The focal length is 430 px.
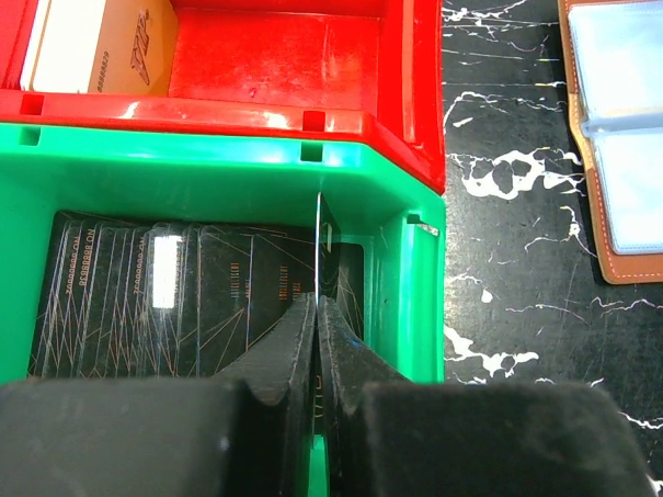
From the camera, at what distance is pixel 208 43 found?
22.3 cm

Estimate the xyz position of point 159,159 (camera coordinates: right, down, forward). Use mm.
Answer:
(-53, -27, 131)

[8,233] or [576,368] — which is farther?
[576,368]

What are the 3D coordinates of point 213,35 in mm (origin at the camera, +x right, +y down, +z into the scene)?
(-62, -112, 224)

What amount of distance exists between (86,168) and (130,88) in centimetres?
6.3

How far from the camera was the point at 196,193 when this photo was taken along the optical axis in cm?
15.8

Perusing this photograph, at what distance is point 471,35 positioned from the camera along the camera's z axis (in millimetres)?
237

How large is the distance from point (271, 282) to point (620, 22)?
224 mm

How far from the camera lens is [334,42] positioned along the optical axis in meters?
0.228

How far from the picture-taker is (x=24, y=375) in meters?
0.173

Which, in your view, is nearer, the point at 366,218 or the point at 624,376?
the point at 366,218

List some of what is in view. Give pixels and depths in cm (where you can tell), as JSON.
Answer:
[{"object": "green bin", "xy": [407, 305], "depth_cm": 16.0}, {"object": "dark cards", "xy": [176, 305], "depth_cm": 18.4}, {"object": "thin card", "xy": [319, 233]}]

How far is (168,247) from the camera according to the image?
18.9cm

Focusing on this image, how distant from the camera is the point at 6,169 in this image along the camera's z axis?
143mm

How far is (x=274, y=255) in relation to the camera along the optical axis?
19.1 cm

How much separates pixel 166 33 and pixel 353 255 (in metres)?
0.144

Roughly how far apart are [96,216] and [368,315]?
130mm

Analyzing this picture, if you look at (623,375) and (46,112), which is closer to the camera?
(46,112)
